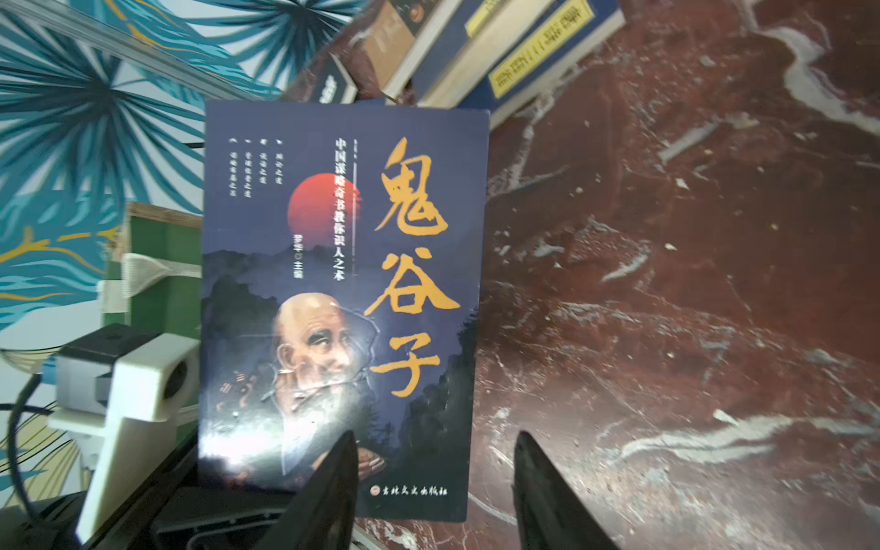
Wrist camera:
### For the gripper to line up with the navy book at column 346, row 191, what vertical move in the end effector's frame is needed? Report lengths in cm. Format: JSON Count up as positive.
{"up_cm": 5.1}

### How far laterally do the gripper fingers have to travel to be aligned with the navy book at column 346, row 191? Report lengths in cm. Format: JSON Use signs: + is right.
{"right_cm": -4.5}

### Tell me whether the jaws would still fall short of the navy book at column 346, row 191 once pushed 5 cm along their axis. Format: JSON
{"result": true}

